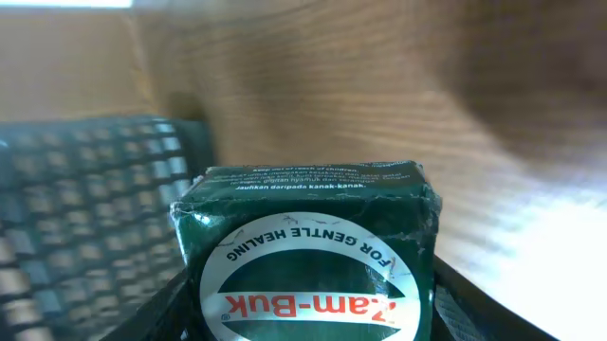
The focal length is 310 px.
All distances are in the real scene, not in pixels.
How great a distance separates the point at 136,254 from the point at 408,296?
38.3cm

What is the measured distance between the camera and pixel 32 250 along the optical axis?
30.6cm

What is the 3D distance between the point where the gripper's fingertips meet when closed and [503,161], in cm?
9.6

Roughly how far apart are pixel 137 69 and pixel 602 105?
2.731ft

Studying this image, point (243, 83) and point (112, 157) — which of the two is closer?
point (243, 83)

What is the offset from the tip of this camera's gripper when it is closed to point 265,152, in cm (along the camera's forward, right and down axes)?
(20.2, -3.4, -5.1)

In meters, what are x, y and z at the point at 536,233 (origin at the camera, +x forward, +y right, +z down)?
(0.122, 0.094, 0.026)

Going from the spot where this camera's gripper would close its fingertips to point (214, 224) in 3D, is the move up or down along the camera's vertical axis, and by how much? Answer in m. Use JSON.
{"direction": "up", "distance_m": 0.023}

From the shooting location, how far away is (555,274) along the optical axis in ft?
0.393

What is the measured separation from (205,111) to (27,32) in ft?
1.739

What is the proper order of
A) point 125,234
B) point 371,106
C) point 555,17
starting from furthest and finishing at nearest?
point 125,234
point 371,106
point 555,17

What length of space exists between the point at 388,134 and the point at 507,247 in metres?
0.077

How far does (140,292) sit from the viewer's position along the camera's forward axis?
0.380m

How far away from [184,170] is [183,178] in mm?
11

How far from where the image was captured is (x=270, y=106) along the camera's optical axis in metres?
0.266

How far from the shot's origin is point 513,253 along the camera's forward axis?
5.15 inches

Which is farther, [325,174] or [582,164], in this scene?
[582,164]

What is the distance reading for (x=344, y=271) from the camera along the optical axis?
0.067 meters

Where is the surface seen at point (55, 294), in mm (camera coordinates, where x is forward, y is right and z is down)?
(323, -260, 133)

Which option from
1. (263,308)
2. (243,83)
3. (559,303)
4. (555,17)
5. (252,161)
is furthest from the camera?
(252,161)

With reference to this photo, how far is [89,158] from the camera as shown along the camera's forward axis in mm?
331

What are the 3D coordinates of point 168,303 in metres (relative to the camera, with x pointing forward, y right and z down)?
(0.064, -0.028, 0.028)

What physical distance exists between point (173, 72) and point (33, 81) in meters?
0.394

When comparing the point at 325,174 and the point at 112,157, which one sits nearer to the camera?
the point at 325,174

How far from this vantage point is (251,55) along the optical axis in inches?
10.60

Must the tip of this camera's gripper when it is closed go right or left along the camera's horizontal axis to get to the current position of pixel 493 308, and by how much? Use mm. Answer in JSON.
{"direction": "right", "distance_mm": 37}

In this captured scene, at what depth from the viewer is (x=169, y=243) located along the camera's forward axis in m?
0.395
